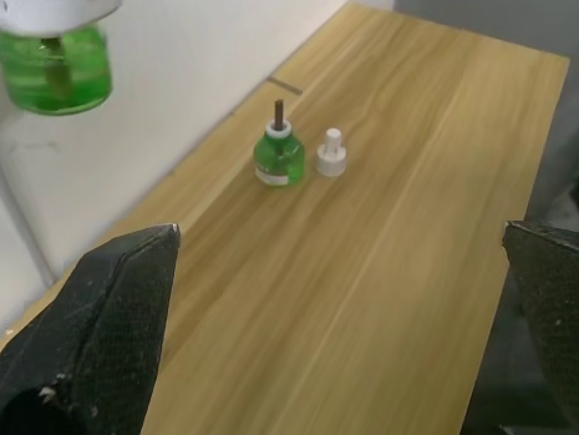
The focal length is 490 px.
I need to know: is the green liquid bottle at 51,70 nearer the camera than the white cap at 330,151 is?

yes

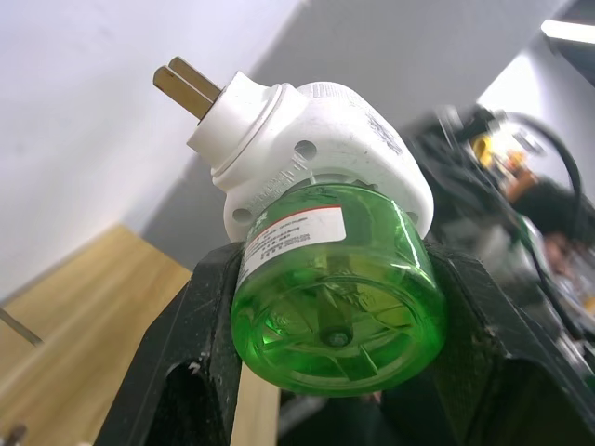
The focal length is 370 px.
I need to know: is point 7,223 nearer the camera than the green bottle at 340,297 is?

no

